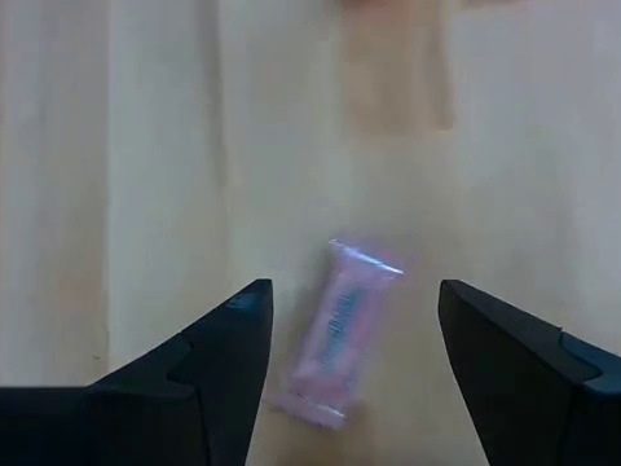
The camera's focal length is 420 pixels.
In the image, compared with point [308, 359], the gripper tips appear higher.
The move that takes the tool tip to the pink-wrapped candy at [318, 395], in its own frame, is 0.013 m left, 0.041 m down and 0.013 m forward.
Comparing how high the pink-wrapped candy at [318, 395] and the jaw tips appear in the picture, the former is lower.
